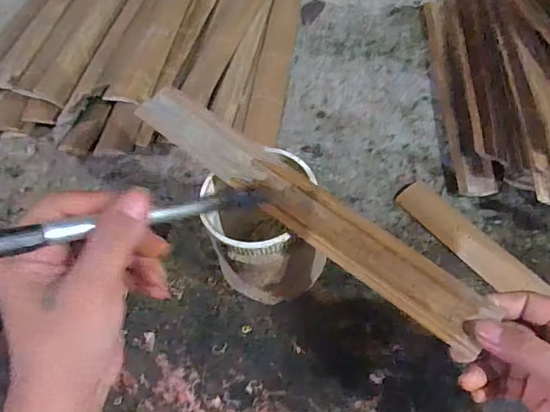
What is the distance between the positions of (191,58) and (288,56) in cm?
12.9

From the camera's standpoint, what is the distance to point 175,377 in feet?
1.381

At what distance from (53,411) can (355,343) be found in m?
0.248

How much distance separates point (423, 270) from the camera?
0.321 meters

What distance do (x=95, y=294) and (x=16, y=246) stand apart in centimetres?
4.6

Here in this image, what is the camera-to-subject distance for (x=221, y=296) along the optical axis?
0.462 m

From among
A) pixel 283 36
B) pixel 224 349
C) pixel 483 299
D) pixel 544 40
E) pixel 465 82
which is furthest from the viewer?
pixel 283 36

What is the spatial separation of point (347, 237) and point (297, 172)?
74 millimetres

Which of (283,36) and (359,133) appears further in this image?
(283,36)

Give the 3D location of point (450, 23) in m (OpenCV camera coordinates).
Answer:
(0.245, -0.252, 0.634)

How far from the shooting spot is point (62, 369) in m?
0.264

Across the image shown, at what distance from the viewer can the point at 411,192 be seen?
19.93 inches

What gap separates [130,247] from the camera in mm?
284

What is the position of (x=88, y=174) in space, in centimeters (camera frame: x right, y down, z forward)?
(-20.7, -3.5, 56.8)

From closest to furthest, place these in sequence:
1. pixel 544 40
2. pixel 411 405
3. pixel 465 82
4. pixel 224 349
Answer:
pixel 411 405 → pixel 224 349 → pixel 544 40 → pixel 465 82

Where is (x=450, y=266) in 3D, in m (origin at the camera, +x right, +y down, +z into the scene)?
(0.179, 0.062, 0.455)

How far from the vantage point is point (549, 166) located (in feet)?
1.423

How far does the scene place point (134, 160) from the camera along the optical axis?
1.849 ft

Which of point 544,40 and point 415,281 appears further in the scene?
point 544,40

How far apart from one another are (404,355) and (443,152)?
246 millimetres

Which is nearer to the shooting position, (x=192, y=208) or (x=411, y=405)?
(x=192, y=208)

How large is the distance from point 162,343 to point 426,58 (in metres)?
0.487

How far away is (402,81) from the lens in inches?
23.99
